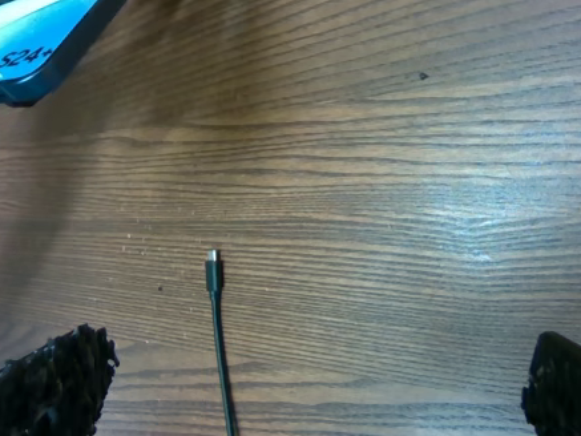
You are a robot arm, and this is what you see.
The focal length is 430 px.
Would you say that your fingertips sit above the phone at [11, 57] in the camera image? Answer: No.
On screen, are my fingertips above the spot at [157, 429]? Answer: Yes.
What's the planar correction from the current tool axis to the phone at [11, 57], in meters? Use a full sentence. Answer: Aligning the claw with the phone at [11, 57] in the tool frame takes 0.107 meters to the left and 0.053 meters up.
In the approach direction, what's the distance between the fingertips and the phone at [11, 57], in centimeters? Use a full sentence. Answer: Along where the gripper points, the separation between its tips and the phone at [11, 57] is 7.9 centimeters.
